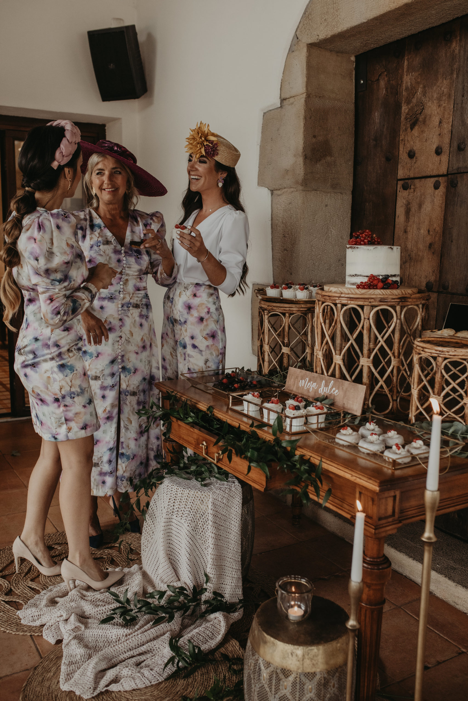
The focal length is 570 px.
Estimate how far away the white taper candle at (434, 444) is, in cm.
102.3
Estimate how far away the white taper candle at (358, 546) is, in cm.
100.7
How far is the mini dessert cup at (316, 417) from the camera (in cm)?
167.8
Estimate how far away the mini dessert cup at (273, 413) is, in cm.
176.7
